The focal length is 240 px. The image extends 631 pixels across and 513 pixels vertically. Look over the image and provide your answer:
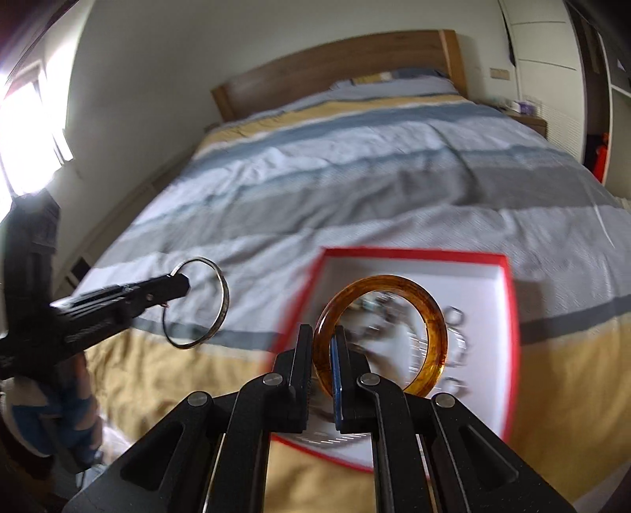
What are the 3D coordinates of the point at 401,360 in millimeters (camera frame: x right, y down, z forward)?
(73, 82, 202)

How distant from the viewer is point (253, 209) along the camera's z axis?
1.605 ft

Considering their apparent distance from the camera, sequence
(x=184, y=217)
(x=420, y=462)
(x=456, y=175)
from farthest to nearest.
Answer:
1. (x=184, y=217)
2. (x=456, y=175)
3. (x=420, y=462)

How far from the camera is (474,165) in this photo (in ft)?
1.25

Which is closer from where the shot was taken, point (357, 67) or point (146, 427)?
point (146, 427)

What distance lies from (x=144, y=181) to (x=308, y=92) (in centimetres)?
136.8

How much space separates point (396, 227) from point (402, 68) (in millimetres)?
1547

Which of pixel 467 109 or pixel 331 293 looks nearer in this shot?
pixel 331 293

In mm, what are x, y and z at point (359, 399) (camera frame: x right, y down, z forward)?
(12, 43, 72)

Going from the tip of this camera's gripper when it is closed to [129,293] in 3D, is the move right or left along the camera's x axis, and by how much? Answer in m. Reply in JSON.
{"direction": "left", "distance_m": 0.123}

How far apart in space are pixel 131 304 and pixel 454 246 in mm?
315

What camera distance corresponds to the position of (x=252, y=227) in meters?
0.43

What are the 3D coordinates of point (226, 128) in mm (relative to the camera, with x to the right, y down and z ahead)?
(-621, -924, 1321)

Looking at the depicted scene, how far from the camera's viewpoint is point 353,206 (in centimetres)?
38.1

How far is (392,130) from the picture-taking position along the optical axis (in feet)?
2.10

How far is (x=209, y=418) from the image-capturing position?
0.194 feet

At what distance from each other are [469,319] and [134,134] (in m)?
2.13

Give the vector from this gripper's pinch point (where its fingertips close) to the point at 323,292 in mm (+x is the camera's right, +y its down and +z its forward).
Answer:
(2, -11, 140)

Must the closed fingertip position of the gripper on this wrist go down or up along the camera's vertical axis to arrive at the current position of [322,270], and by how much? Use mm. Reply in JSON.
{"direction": "up", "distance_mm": 35}

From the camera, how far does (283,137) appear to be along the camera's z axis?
37.47 inches

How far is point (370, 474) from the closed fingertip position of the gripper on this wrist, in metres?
0.13

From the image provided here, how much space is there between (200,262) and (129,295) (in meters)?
0.31

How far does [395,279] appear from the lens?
0.12 m

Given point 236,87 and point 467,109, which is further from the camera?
point 236,87

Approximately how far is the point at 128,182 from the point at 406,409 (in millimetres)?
1953

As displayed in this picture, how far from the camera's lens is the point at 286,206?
45.5 centimetres

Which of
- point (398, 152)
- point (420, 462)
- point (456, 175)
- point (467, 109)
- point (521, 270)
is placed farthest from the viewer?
point (467, 109)
